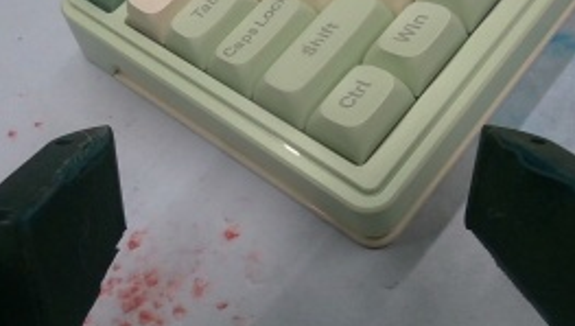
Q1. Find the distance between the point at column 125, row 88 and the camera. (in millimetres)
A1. 182

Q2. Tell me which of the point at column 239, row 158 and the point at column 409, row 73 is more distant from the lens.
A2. point at column 239, row 158

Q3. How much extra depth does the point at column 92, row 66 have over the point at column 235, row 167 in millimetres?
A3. 43

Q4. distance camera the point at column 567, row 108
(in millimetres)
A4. 131

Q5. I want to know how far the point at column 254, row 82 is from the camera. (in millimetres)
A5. 131

